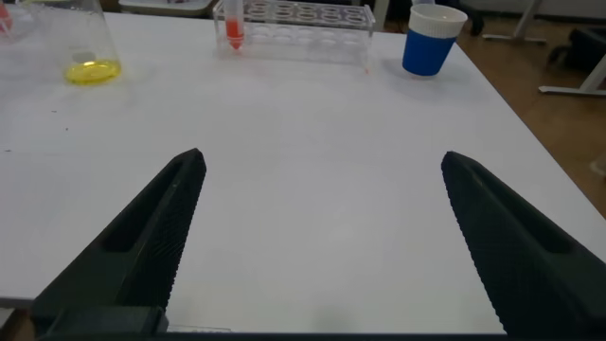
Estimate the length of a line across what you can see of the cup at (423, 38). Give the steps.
Actual size: about 6.4 cm
Opposite edges: (407, 36), (452, 43)
Apparent size = sqrt((452 - 407)^2 + (43 - 36)^2) = 46 px
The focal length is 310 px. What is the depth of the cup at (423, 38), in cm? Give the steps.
Depth = focal length * actual size / apparent size = 310 * 6.4 / 46 = 43.1 cm
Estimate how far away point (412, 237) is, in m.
0.27
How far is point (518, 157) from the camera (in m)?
0.36
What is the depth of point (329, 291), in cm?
23.4
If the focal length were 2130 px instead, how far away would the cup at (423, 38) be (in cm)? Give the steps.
Depth = focal length * actual size / apparent size = 2130 * 6.4 / 46 = 296.3 cm
